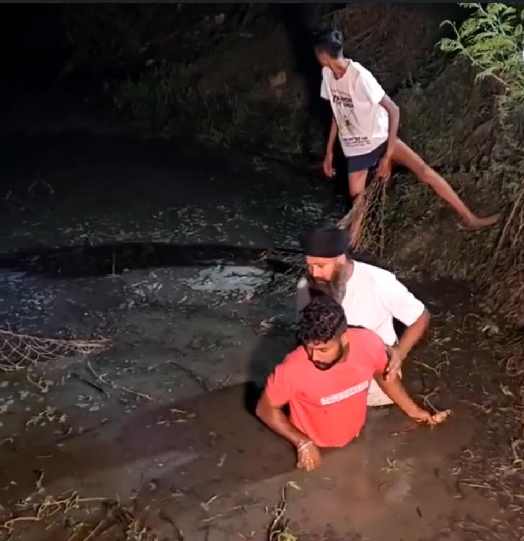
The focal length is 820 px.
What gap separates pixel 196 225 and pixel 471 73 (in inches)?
108

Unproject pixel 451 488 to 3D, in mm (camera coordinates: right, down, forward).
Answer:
(914, 1055, 3980)

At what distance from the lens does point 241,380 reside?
4.95 m

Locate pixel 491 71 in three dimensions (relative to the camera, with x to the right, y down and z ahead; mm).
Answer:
(1834, -1594, 6594)

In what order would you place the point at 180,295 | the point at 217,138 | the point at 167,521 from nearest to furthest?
1. the point at 167,521
2. the point at 180,295
3. the point at 217,138

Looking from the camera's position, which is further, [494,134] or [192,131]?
[192,131]

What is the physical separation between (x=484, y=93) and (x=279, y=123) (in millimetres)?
3162

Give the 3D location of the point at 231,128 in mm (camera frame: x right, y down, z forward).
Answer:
(-369, -1714, 9930)

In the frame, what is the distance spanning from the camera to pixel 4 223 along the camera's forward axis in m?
7.44

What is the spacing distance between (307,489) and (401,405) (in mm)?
683

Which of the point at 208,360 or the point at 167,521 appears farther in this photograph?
the point at 208,360

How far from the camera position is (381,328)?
4184mm

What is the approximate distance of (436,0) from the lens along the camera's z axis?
477 cm

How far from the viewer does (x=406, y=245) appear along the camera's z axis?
21.2 feet

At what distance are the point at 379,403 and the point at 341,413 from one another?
583mm

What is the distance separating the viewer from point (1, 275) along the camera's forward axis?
21.0 ft

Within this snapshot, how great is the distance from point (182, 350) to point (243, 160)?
13.8 feet

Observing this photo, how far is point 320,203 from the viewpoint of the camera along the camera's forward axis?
7770 millimetres

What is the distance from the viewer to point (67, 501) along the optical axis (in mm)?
3926

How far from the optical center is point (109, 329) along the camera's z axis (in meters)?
5.56

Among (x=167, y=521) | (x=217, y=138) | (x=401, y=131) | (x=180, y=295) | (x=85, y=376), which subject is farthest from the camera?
(x=217, y=138)

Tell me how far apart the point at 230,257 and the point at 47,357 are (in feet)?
6.47

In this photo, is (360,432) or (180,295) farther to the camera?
(180,295)
